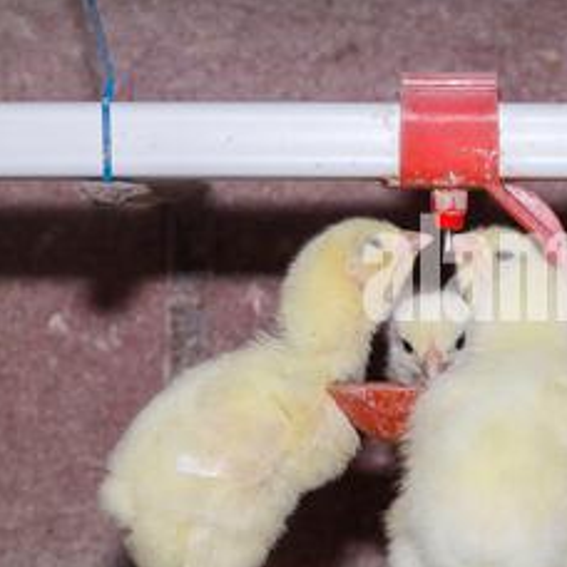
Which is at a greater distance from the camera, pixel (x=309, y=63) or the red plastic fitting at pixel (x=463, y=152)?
pixel (x=309, y=63)
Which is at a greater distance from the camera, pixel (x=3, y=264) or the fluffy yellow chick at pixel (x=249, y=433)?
pixel (x=3, y=264)
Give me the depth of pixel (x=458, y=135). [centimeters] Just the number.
67.2
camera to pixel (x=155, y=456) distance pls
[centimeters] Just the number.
72.3
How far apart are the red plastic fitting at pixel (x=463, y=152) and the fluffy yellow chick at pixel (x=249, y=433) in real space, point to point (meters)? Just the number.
0.122
